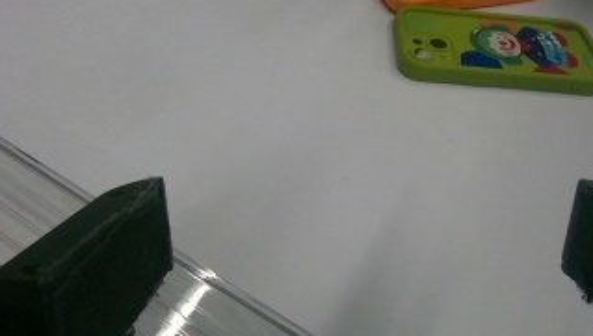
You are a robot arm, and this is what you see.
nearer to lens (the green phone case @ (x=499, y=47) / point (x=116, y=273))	point (x=116, y=273)
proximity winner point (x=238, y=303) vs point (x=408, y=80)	point (x=238, y=303)
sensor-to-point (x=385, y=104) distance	25.7 centimeters
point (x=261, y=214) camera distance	20.9 centimeters
